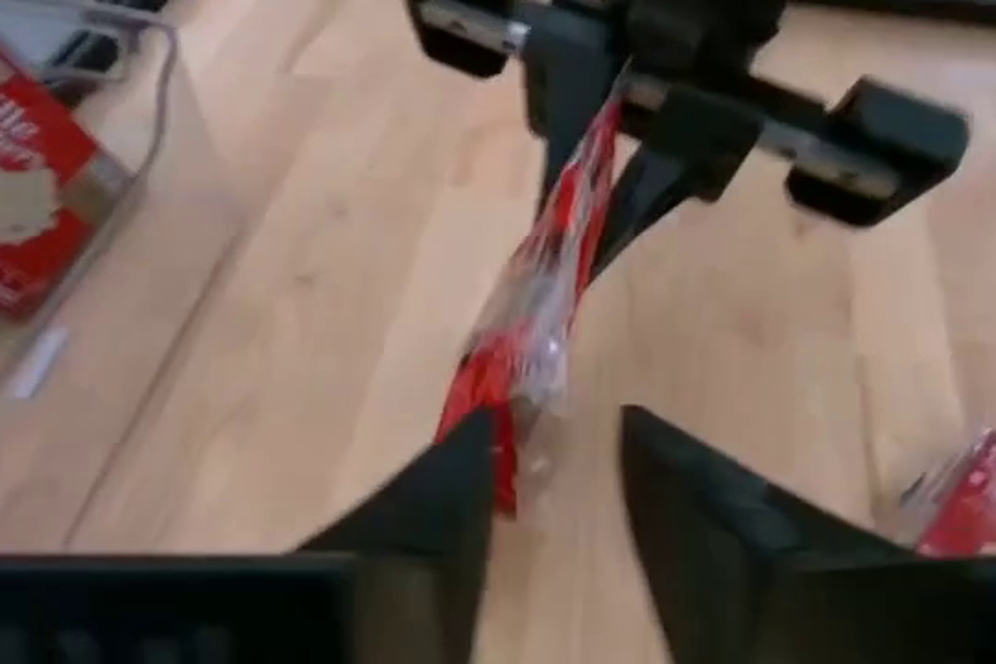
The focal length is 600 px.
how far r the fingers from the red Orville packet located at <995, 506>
about 239 millimeters
